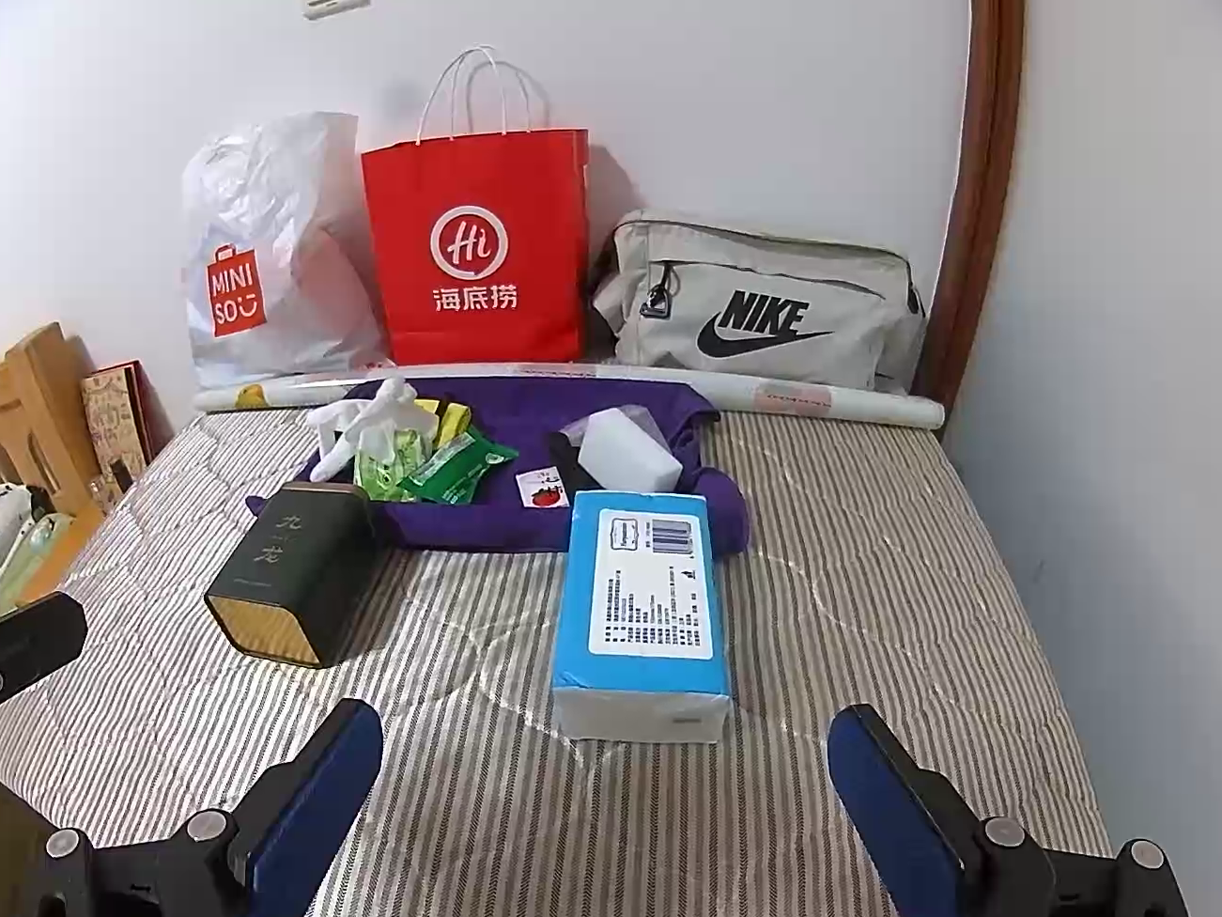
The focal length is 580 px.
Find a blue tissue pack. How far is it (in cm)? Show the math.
Location: (639, 651)
Edges: (559, 613), (720, 620)
Size in the image = √((720 − 559)² + (620 − 613)²) = 161 px
Real size ≈ 8.7 cm
Depth = focal length × real size ÷ size in the image = 580 × 8.7 ÷ 161 = 31.3 cm
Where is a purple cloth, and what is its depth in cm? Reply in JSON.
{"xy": [518, 409], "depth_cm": 55.7}
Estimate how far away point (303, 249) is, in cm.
50.2
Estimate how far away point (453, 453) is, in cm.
46.4
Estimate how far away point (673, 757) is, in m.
0.310
